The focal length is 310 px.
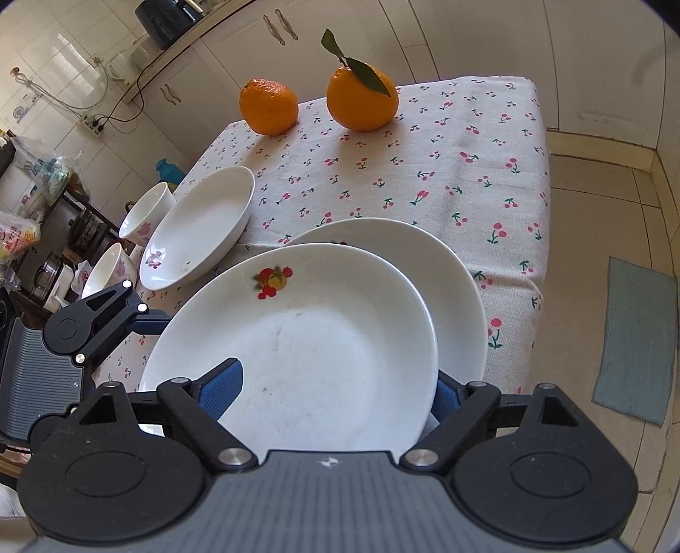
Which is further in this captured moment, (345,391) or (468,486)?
(345,391)

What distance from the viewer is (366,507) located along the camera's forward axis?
44mm

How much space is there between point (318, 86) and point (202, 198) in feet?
2.996

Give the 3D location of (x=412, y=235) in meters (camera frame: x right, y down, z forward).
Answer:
(0.047, -0.033, 0.174)

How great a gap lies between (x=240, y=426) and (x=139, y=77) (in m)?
1.856

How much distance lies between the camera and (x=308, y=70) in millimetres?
959

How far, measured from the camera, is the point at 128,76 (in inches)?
48.88

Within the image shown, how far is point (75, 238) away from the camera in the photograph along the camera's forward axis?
1236mm

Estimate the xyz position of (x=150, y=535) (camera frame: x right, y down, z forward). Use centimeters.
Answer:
(-2.8, 3.8, 3.3)

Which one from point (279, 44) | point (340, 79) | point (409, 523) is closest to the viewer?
point (409, 523)

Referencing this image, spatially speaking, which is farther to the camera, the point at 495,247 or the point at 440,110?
the point at 440,110

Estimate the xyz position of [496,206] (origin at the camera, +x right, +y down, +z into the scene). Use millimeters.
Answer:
(125, -64, 207)

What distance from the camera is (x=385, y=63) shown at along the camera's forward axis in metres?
0.820

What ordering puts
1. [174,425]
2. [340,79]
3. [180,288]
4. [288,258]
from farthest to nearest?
[180,288], [340,79], [288,258], [174,425]

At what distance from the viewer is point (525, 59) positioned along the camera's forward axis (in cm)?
57.8

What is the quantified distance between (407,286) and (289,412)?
0.279ft

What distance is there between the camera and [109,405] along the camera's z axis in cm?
7.5

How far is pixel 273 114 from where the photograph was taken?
0.387 meters

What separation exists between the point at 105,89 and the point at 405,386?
84.62 inches

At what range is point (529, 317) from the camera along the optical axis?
162 mm

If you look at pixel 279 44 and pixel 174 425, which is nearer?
pixel 174 425

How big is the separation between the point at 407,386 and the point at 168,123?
2.042 meters

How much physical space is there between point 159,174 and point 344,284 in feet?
6.669
